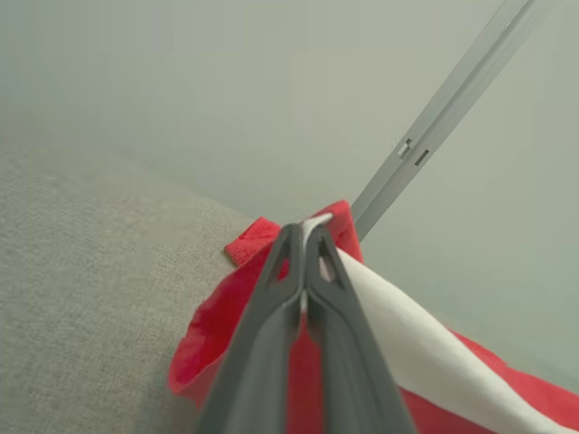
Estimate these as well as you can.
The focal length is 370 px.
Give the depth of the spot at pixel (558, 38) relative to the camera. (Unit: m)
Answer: 0.540 m.
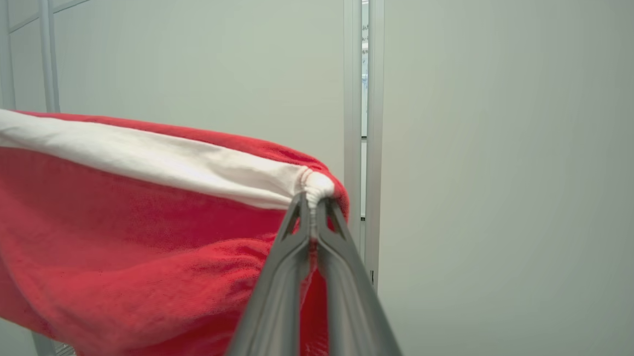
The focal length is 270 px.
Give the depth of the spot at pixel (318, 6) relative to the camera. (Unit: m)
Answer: 0.498 m.
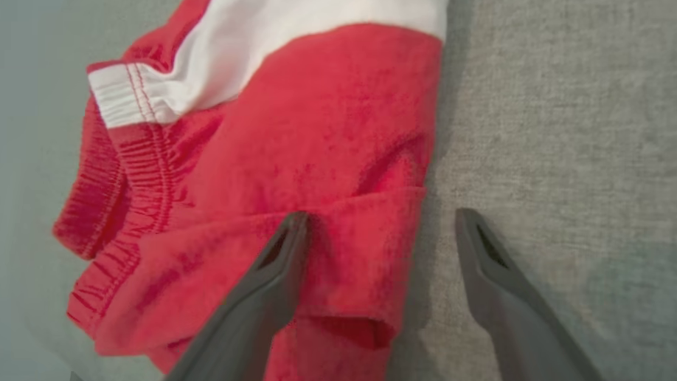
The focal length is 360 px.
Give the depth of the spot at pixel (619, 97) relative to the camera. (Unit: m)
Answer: 0.085 m.
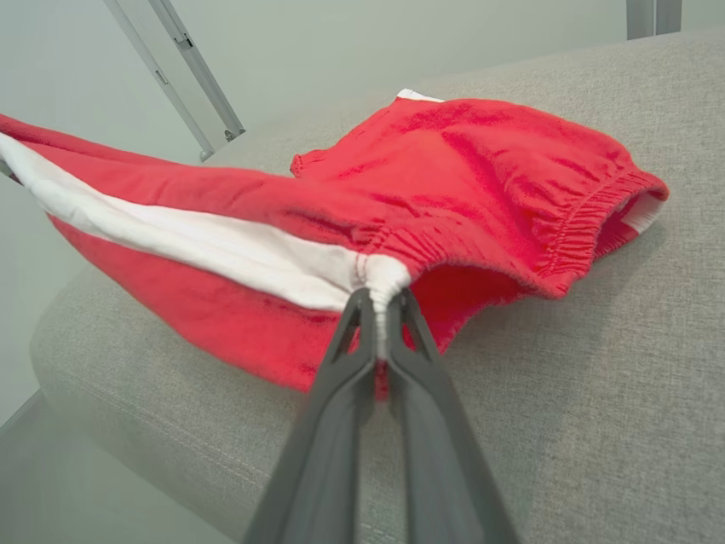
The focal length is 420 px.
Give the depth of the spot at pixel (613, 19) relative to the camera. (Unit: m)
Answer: 0.601 m.
